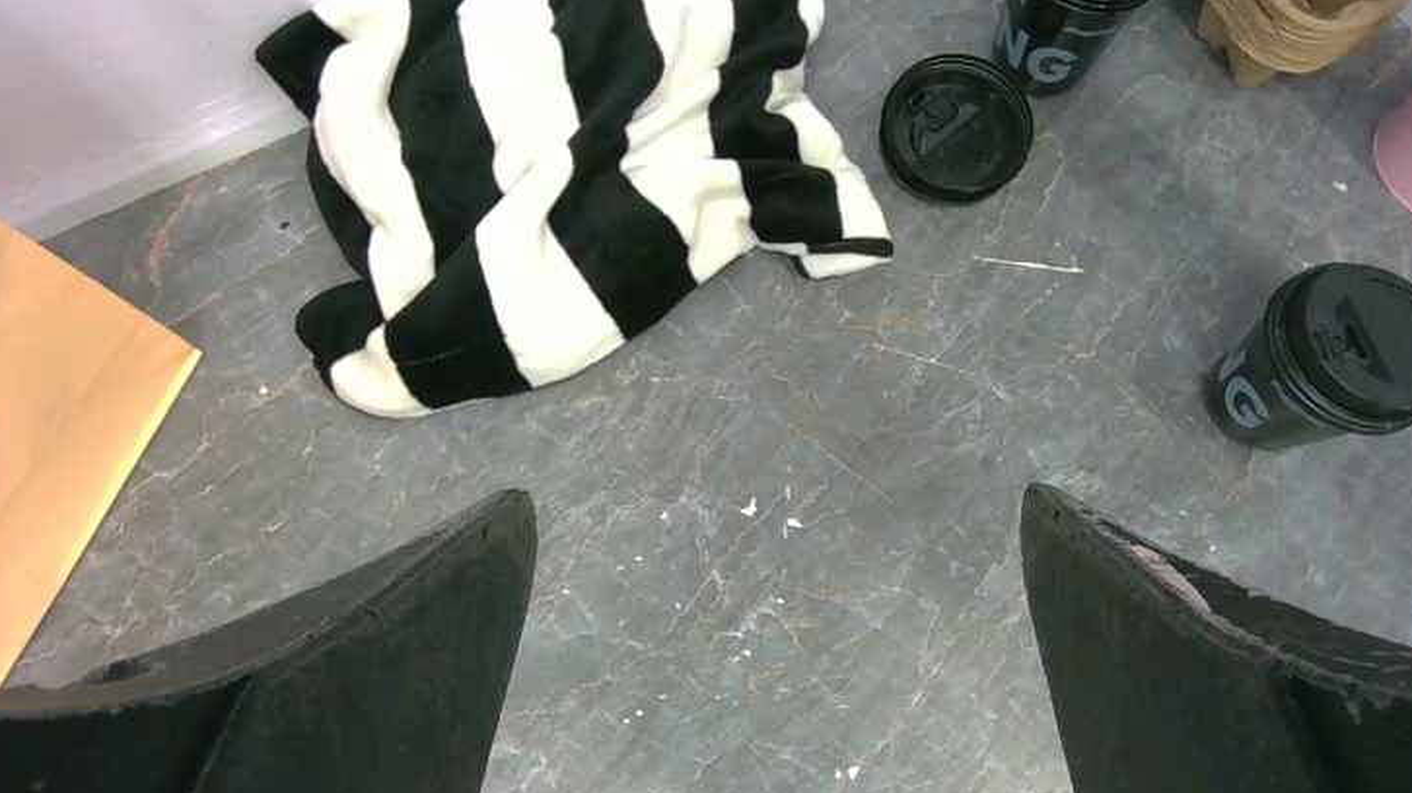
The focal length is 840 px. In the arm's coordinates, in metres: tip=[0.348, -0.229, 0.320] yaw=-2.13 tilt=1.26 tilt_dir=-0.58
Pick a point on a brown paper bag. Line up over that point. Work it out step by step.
Brown paper bag: at (70, 370)
Going straight down, the gripper lands at: (750, 657)
Offset right in the image ≈ -0.317 m
Offset up in the image ≈ 0.122 m
Image right, in the arm's axes = (cos(yaw), sin(yaw)) = (cos(-2.13), sin(-2.13)) = (-0.531, -0.848)
Image up, in the arm's axes = (-sin(yaw), cos(yaw)) = (0.848, -0.531)
Move = offset right × image right + offset up × image up = -0.317 × (-0.531, -0.848) + 0.122 × (0.848, -0.531) = (0.272, 0.204) m
New position = tip + move = (0.348, -0.229) + (0.272, 0.204) = (0.620, -0.025) m
Distance to move = √(0.272² + 0.204²) = 0.340 m
Lined up before the move (within 0.02 m)? 0.340 ≥ 0.02, so no
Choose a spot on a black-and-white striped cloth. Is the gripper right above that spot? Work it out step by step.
Black-and-white striped cloth: at (574, 137)
Going straight down, the gripper lands at: (750, 657)
Offset right in the image ≈ -0.097 m
Offset up in the image ≈ 0.262 m
Image right, in the arm's axes = (cos(yaw), sin(yaw)) = (cos(-2.13), sin(-2.13)) = (-0.531, -0.848)
Image up, in the arm's axes = (-sin(yaw), cos(yaw)) = (0.848, -0.531)
Move = offset right × image right + offset up × image up = -0.097 × (-0.531, -0.848) + 0.262 × (0.848, -0.531) = (0.274, -0.057) m
New position = tip + move = (0.348, -0.229) + (0.274, -0.057) = (0.622, -0.286) m
Distance to move = √(0.274² + (-0.057)²) = 0.280 m
Lined up (within 0.02 m)? 0.280 ≥ 0.02, so no
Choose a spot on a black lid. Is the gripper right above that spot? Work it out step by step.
Black lid: at (957, 125)
Going straight down, the gripper lands at: (750, 657)
Offset right in the image ≈ 0.127 m
Offset up in the image ≈ 0.313 m
Image right, in the arm's axes = (cos(yaw), sin(yaw)) = (cos(-2.13), sin(-2.13)) = (-0.531, -0.848)
Image up, in the arm's axes = (-sin(yaw), cos(yaw)) = (0.848, -0.531)
Move = offset right × image right + offset up × image up = 0.127 × (-0.531, -0.848) + 0.313 × (0.848, -0.531) = (0.198, -0.274) m
New position = tip + move = (0.348, -0.229) + (0.198, -0.274) = (0.546, -0.503) m
Distance to move = √(0.198² + (-0.274)²) = 0.338 m
Lined up (within 0.02 m)? 0.338 ≥ 0.02, so no
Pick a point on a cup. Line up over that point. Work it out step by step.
Cup: at (1337, 370)
Going straight down, the gripper lands at: (750, 657)
Offset right in the image ≈ 0.274 m
Offset up in the image ≈ 0.118 m
Image right, in the arm's axes = (cos(yaw), sin(yaw)) = (cos(-2.13), sin(-2.13)) = (-0.531, -0.848)
Image up, in the arm's axes = (-sin(yaw), cos(yaw)) = (0.848, -0.531)
Move = offset right × image right + offset up × image up = 0.274 × (-0.531, -0.848) + 0.118 × (0.848, -0.531) = (-0.045, -0.295) m
New position = tip + move = (0.348, -0.229) + (-0.045, -0.295) = (0.303, -0.524) m
Distance to move = √((-0.045)² + (-0.295)²) = 0.298 m
Lined up before the move (within 0.02 m)? 0.298 ≥ 0.02, so no
